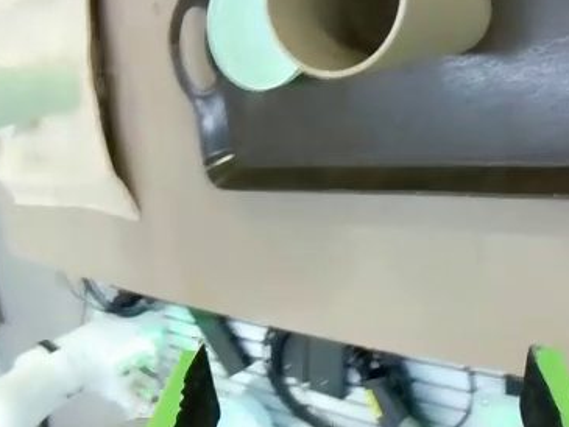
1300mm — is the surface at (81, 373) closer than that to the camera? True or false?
true
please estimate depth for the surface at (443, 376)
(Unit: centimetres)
about 65cm
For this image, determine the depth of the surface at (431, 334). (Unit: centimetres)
about 48cm
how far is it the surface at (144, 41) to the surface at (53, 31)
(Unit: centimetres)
about 19cm
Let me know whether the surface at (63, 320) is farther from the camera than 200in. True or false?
false
